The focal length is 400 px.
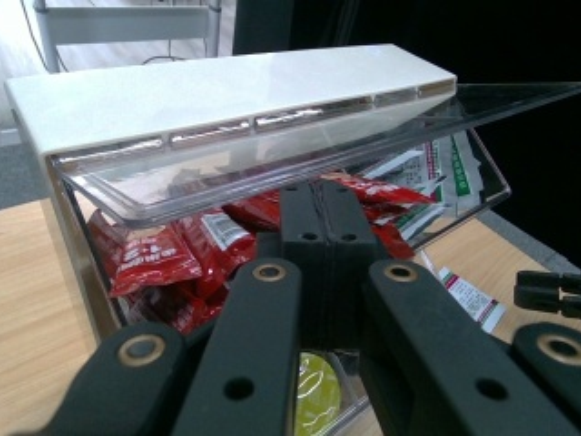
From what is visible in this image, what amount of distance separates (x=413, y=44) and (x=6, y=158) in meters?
1.523

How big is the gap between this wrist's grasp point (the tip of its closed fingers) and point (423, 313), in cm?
5.0

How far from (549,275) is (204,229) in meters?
0.415

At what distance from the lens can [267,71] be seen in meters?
0.230

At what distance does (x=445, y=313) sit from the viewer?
0.215 ft

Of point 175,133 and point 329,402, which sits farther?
point 329,402

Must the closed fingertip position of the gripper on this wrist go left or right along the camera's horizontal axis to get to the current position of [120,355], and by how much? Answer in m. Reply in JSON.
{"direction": "left", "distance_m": 0.029}

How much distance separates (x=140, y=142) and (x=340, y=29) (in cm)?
164.3

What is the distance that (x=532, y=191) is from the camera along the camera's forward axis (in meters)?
1.306

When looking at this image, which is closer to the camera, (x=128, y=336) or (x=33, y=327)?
(x=128, y=336)

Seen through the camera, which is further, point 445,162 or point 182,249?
point 445,162

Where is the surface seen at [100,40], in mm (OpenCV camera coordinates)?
(-818, -763, 1679)

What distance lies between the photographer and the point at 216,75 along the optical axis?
213 mm

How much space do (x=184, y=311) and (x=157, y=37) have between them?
6.417ft

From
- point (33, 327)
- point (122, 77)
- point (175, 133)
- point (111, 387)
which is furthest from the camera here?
point (33, 327)

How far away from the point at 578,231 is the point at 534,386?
1.486m

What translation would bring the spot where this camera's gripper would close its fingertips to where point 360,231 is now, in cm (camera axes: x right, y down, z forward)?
(1.3, 0.8, -1.6)

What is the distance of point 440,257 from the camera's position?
521 millimetres

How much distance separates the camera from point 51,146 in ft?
0.465

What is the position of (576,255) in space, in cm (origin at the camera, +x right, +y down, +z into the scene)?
(94.5, 12.3, 130.1)

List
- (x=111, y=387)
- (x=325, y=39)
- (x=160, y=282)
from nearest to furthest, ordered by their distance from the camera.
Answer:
(x=111, y=387) < (x=160, y=282) < (x=325, y=39)

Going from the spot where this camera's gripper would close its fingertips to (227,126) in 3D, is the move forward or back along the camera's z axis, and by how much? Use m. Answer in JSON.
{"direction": "forward", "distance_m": 0.076}

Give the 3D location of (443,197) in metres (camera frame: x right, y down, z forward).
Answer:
(0.101, -0.014, 0.261)

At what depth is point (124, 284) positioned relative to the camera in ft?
0.395

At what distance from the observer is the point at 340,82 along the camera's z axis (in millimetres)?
238

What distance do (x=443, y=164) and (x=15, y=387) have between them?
36.5 centimetres

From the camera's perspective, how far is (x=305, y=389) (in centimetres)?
25.6
